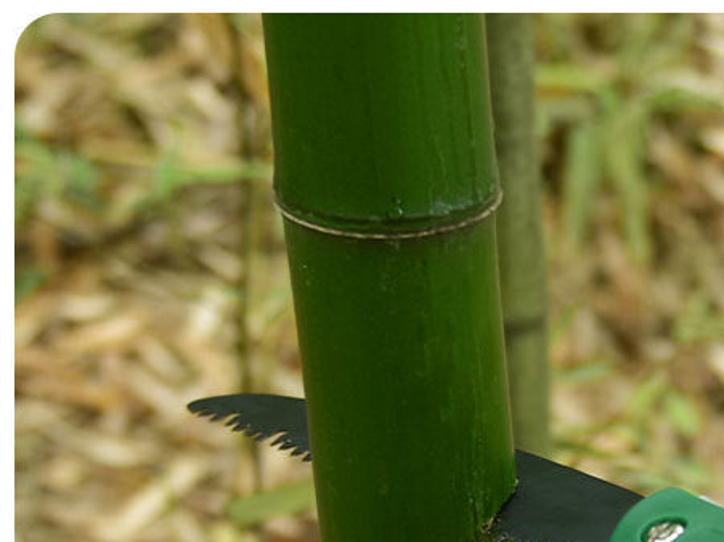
The physical width of the saw blade at column 522, row 515 comes out to 1.3 inches.
At full length, the saw blade at column 522, row 515 measures close to 6.8 inches.
The distance between the camera and the bamboo culm at column 533, row 438 comes out to 43.3 inches.
From the lens, the saw blade at column 522, row 515 is about 36.6 inches away.
